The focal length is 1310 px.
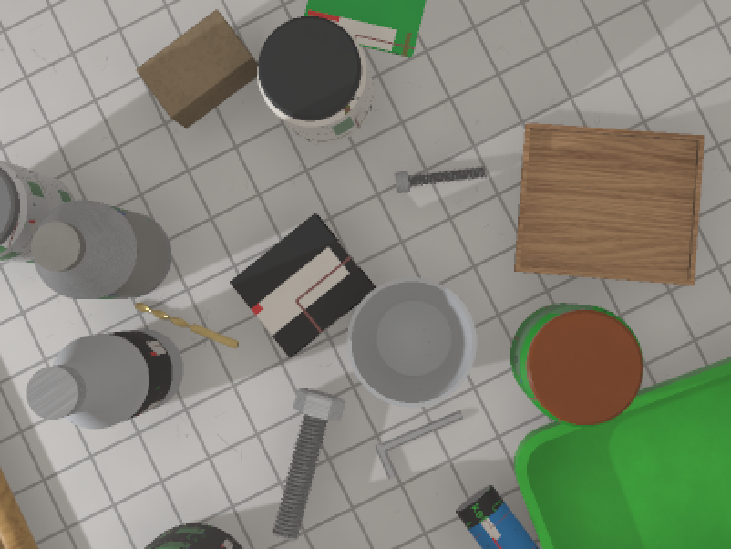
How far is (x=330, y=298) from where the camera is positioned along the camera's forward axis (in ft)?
3.081

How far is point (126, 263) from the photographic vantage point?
84.3 cm

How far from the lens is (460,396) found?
96.1 cm

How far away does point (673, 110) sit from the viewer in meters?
0.955

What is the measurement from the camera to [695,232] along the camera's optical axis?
37.13 inches

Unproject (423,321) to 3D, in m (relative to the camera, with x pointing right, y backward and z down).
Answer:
(0.043, -0.959, 0.035)

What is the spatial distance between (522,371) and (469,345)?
0.205 feet

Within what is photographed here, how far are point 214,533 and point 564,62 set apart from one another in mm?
427

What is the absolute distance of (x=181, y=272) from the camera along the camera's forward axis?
3.195 feet

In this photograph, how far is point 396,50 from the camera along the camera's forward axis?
96.7cm

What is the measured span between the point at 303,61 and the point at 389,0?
0.485 feet

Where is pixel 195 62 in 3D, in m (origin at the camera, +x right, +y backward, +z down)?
(-0.119, -0.914, -0.149)

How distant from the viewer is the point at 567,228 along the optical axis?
956 mm
